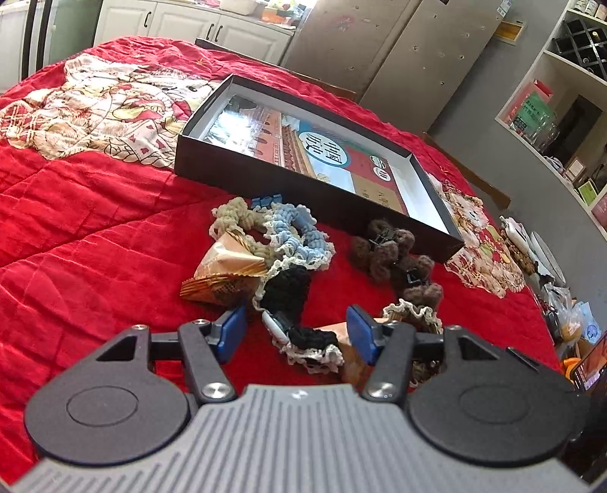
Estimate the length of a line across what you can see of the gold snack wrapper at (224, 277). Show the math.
Physical span ≈ 3.6 cm
Edge pixels: (201, 259), (250, 297)
Apparent span = √((250 − 201)² + (297 − 259)²) = 62 px
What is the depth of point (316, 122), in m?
0.40
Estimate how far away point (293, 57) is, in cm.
119.4
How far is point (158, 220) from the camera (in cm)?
18.9
